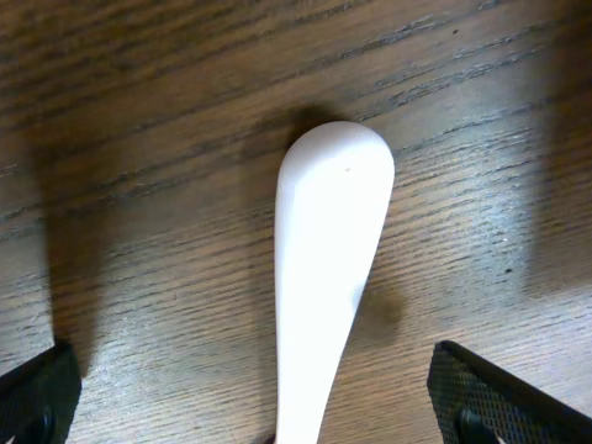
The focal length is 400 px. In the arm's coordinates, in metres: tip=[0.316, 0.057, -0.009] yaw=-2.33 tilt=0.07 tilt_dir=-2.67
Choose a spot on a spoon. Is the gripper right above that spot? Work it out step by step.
Spoon: pixel (336, 178)
Where the gripper would land: (251, 347)
Offset right in the picture ≈ 0.015 m
Offset up in the picture ≈ 0.048 m
Picture right, in the arm's axes = (cos(yaw), sin(yaw)) = (cos(-2.33), sin(-2.33)) = (-0.688, -0.725)
Picture up, in the arm's axes = (-sin(yaw), cos(yaw)) = (0.725, -0.688)
Move = offset right · picture right + offset up · picture up = 0.015 · (-0.688, -0.725) + 0.048 · (0.725, -0.688) = (0.024, -0.044) m
Target = tip + move = (0.316, 0.057) + (0.024, -0.044) = (0.340, 0.013) m
Distance to move = √(0.024² + (-0.044)²) = 0.050 m
Lined up (within 0.02 m)? 0.050 ≥ 0.02, so no
